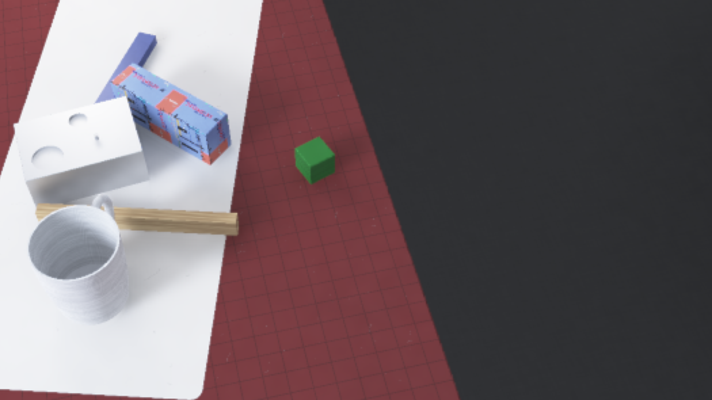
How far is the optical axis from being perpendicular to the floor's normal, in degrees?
53 deg
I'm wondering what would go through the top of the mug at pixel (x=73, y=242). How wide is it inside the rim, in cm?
9.0 centimetres
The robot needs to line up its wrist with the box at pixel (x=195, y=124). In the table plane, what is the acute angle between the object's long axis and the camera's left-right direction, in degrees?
34 deg
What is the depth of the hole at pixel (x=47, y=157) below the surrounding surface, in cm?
0.4 centimetres
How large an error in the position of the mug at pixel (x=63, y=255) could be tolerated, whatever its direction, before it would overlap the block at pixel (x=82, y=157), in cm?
6.0 centimetres
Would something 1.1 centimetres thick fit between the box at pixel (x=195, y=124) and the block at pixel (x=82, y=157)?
no
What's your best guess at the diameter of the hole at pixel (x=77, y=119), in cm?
2.3 centimetres
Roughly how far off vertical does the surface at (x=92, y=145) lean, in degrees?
89 deg
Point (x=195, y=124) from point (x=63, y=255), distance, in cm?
21.8 centimetres
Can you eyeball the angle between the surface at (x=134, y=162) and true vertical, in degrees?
0 deg
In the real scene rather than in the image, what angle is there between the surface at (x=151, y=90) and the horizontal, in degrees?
0 deg
